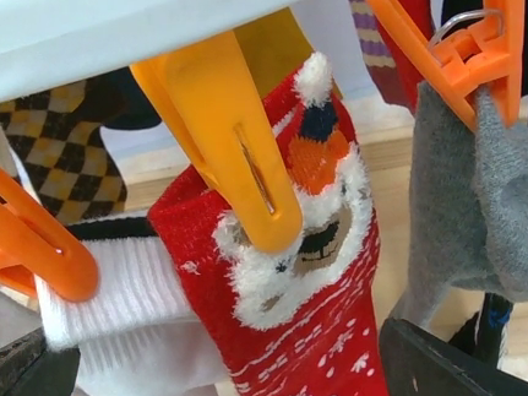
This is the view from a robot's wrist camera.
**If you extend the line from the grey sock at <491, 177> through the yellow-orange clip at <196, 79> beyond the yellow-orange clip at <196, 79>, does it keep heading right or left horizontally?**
left

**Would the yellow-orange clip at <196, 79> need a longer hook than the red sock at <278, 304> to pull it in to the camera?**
no

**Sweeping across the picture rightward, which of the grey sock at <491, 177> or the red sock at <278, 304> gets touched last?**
the grey sock

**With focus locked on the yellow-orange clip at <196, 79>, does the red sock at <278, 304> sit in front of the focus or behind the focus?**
behind the focus

